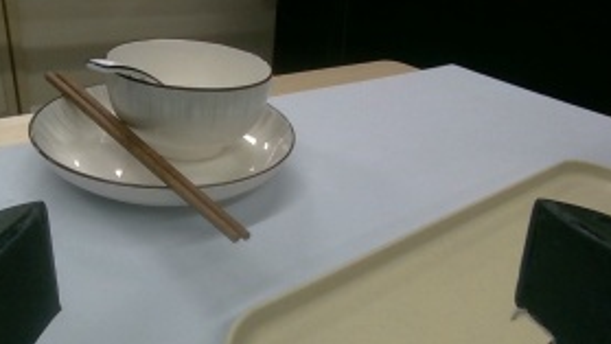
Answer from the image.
### what is distance of the chopstick to the camera
Close to 33.8 centimetres.

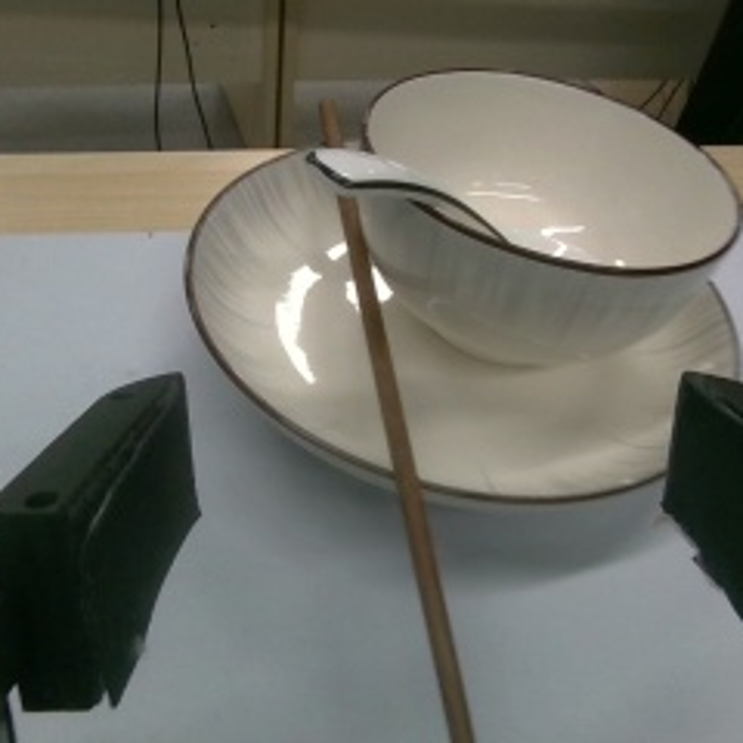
### what is distance of the white bowl located at column 608, row 199 to the camera
Close to 23.4 centimetres.

